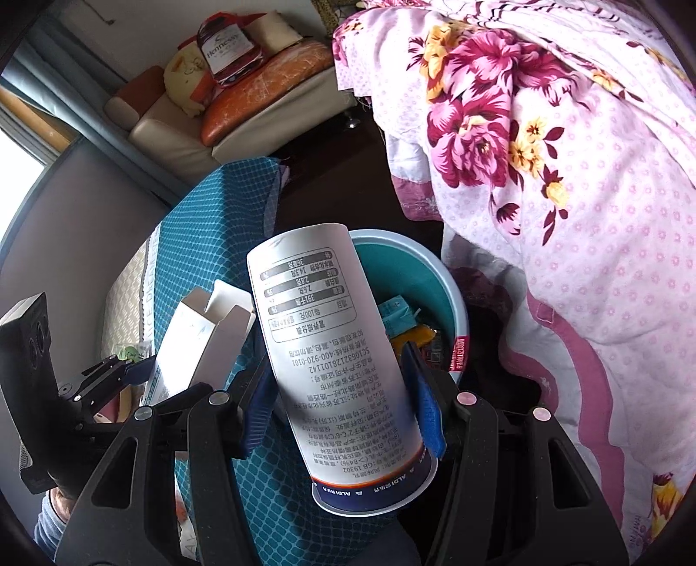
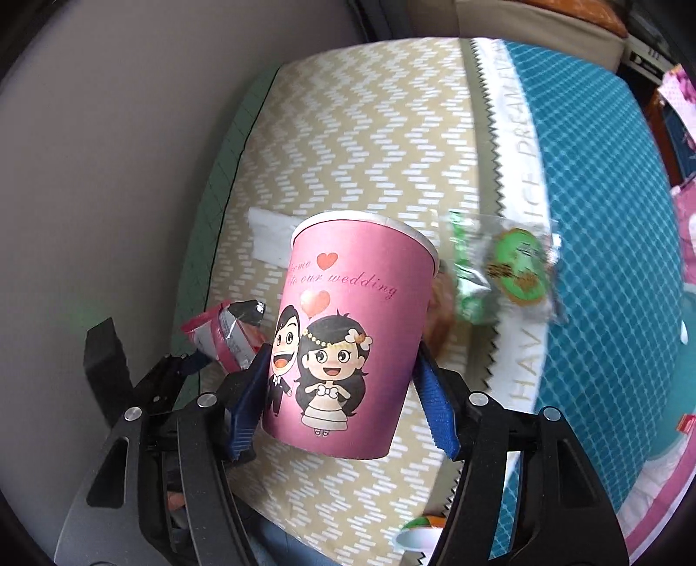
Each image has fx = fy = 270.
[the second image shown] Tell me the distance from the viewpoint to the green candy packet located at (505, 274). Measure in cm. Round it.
14 cm

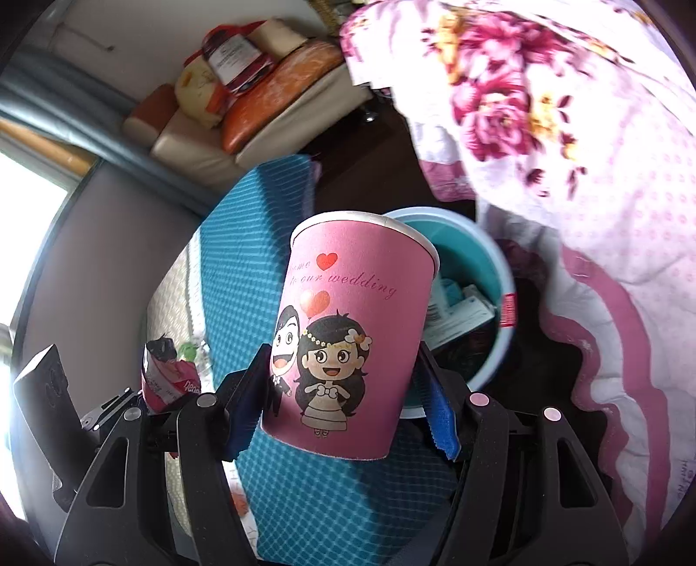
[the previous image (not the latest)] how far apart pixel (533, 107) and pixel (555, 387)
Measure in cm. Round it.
25 cm

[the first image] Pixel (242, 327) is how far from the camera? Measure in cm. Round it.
18 cm

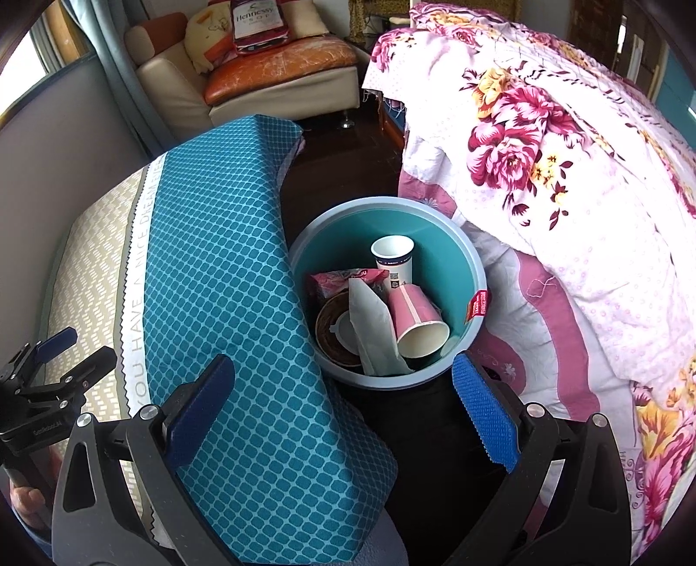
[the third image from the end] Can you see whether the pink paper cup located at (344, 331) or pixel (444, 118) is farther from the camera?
pixel (444, 118)

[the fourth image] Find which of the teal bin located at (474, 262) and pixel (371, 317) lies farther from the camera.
pixel (371, 317)

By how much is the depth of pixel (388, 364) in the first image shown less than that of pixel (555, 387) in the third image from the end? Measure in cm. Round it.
5 cm

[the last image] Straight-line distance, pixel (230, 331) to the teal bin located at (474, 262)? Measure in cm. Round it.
27 cm

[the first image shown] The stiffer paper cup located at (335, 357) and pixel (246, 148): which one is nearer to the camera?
the stiffer paper cup located at (335, 357)

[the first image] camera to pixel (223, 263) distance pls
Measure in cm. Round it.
31 cm

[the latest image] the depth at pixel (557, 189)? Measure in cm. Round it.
21 cm

